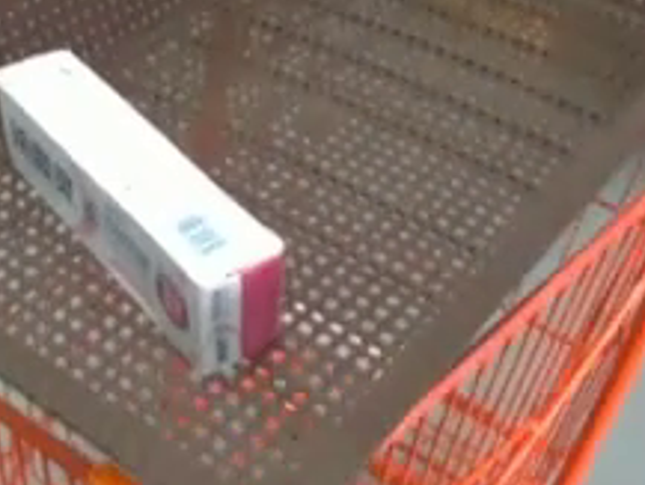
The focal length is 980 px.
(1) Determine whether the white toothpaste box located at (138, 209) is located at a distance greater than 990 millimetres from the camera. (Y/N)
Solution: N
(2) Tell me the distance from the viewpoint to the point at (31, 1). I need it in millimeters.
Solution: 554 millimetres
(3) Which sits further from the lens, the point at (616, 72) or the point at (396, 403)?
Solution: The point at (616, 72)
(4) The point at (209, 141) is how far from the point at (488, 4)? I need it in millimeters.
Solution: 219 millimetres
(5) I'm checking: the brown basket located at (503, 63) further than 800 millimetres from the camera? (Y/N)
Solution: N
